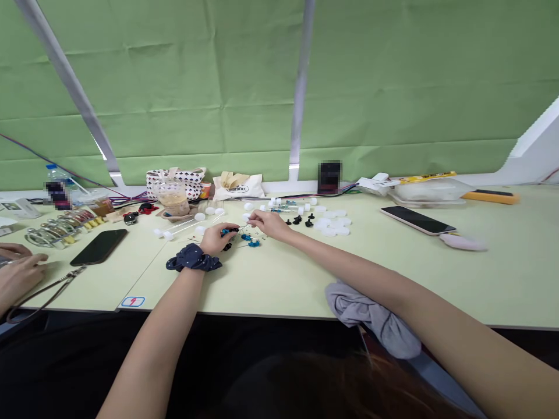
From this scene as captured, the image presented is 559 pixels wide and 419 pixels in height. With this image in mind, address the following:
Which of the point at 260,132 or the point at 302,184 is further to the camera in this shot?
the point at 302,184

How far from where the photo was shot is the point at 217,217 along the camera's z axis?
0.56 meters

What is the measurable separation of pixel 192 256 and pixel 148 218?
39.1 cm

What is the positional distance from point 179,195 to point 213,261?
1.073 feet

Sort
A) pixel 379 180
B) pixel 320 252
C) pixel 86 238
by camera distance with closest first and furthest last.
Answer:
pixel 320 252 → pixel 86 238 → pixel 379 180

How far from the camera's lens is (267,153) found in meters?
0.70

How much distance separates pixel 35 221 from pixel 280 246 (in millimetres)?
981

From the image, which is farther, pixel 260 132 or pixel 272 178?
pixel 272 178

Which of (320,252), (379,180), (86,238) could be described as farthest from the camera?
(379,180)

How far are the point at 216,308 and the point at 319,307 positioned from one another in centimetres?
17.5

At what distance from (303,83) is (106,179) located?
2.891 feet

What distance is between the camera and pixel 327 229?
1.777 feet

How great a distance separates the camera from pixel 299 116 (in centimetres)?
67.3

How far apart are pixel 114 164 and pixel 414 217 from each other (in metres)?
1.15

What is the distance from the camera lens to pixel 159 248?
0.44m

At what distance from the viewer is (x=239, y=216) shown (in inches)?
23.95

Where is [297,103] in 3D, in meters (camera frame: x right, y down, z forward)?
(0.053, -0.464, 0.639)

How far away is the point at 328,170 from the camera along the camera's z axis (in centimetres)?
76.8

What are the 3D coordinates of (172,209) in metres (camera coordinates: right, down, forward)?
(-0.327, 0.001, 0.516)

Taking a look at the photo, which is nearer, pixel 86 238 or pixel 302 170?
pixel 86 238

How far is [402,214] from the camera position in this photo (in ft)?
2.10

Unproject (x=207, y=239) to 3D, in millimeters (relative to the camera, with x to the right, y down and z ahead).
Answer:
(-160, 89, 389)

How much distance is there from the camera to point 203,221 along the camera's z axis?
53.7cm
